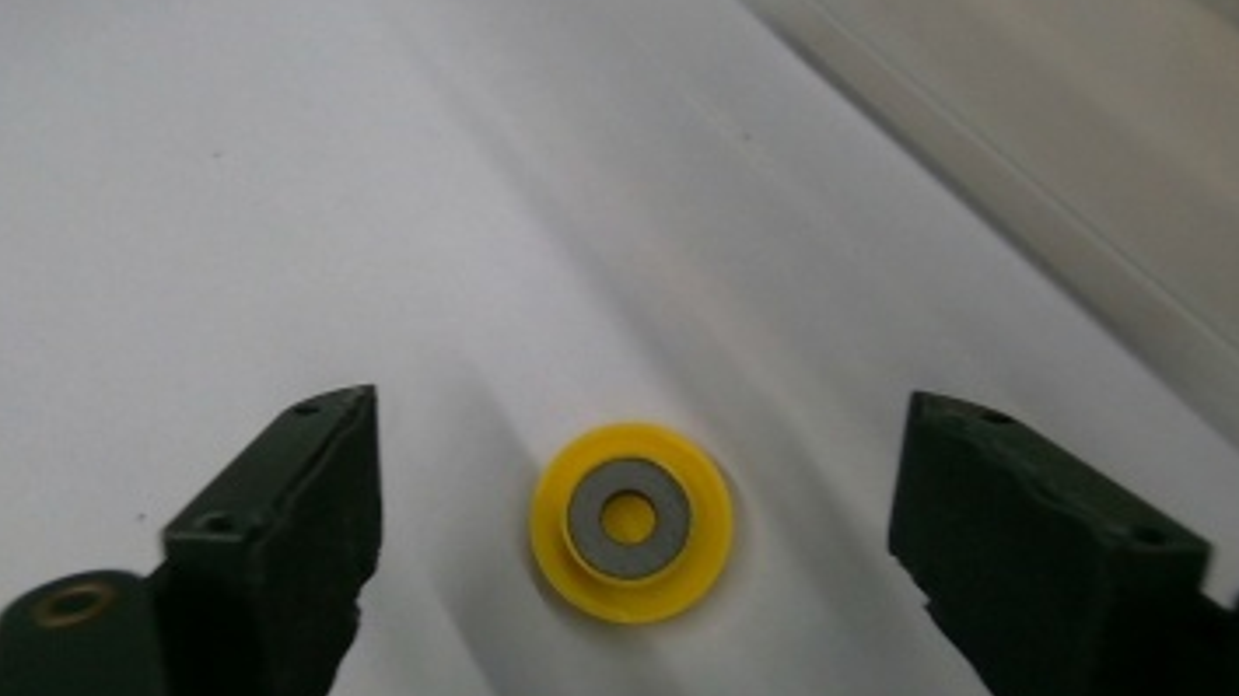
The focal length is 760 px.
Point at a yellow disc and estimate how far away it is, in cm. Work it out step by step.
Pixel: (621, 599)
Edges: (533, 522), (729, 522)
Span in pixels = 729 - 533 = 196 px
Actual span ≈ 2.9 cm
Depth = focal length * actual span / span in pixels = 760 * 2.9 / 196 = 11.2 cm
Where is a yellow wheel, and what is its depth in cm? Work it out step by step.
Pixel: (631, 508)
Edges: (533, 522), (729, 522)
Span in pixels = 729 - 533 = 196 px
Actual span ≈ 2.9 cm
Depth = focal length * actual span / span in pixels = 760 * 2.9 / 196 = 11.2 cm
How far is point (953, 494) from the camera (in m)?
0.081
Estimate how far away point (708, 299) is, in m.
0.131
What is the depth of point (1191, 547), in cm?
6.0
